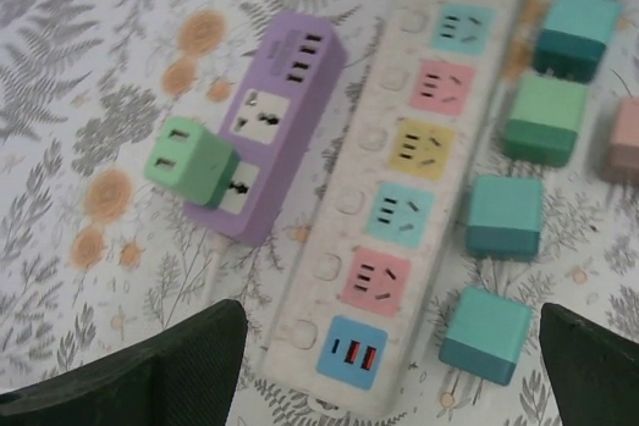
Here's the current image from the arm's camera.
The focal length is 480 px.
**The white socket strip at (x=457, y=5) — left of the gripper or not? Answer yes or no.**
no

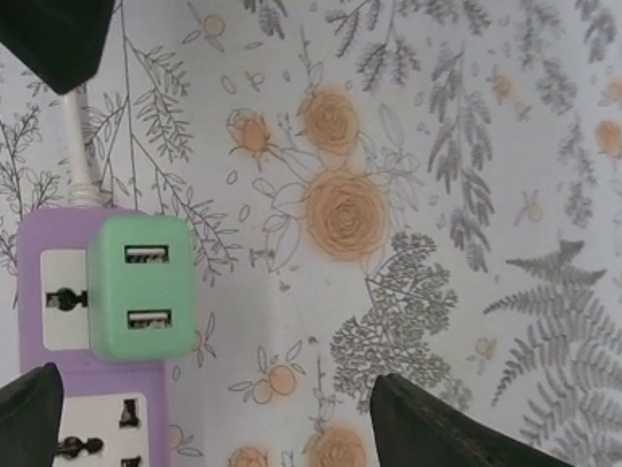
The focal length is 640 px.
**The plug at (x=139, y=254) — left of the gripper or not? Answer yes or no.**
yes

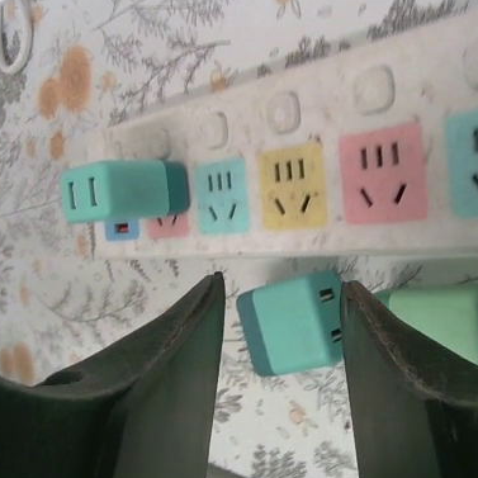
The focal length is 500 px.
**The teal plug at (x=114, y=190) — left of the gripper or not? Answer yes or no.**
yes

